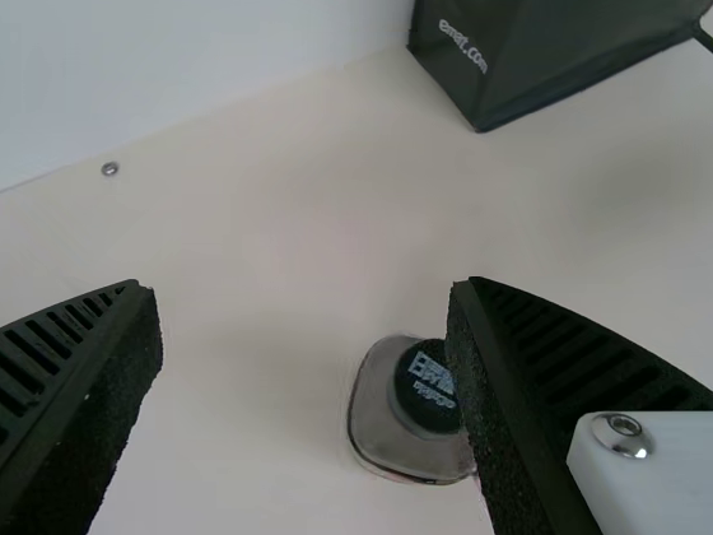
How far is the spot at pixel (61,349) from me, looking through this camera? I need it in inches.
3.6 in
Estimate the distance that separates the spot at pixel (59,142) and the spot at pixel (248,149). I need it in inches.
6.2 in
Which is farther away in this picture, the spot at pixel (610,124) or the spot at pixel (414,303)?
the spot at pixel (610,124)
Depth estimate for the spot at pixel (248,149), please. I need it in inches.
17.3 in
